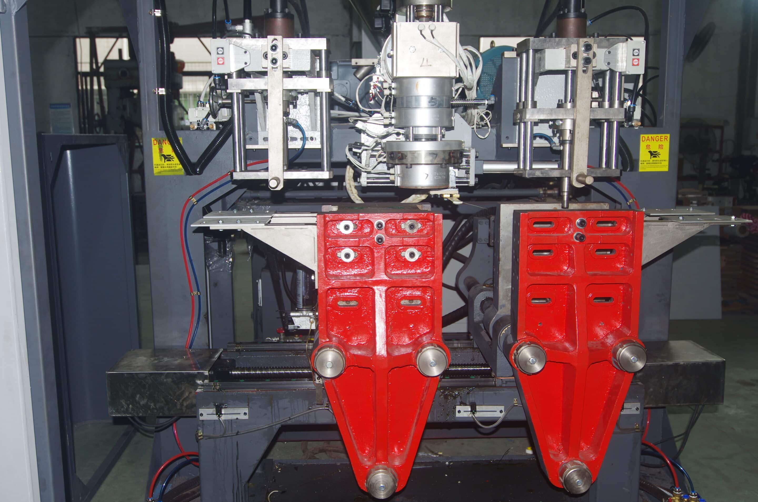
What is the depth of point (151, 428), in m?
2.475
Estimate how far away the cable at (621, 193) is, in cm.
257.4
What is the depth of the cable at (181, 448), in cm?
262.3
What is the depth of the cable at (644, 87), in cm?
261.7
